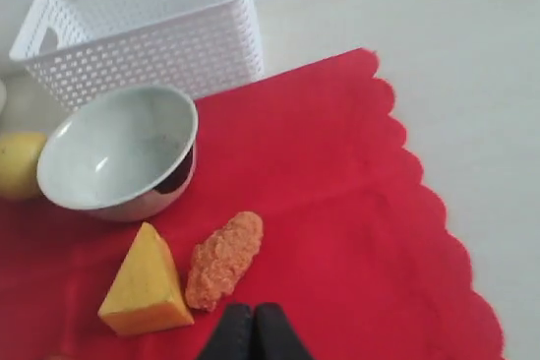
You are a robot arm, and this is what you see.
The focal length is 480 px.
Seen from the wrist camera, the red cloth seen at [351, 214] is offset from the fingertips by 70 mm to the right.
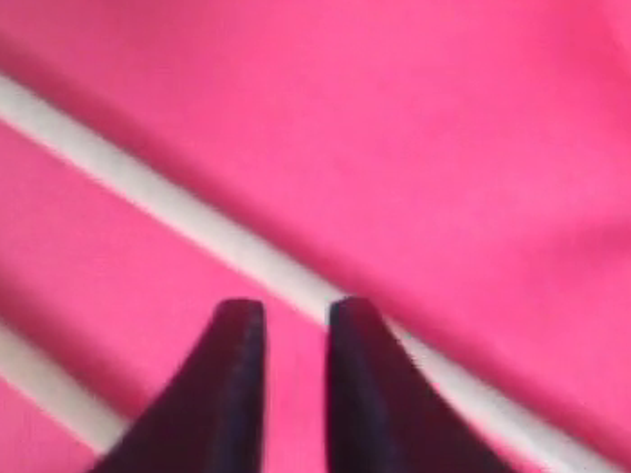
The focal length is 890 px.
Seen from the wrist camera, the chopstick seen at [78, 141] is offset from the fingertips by 40 mm to the left.
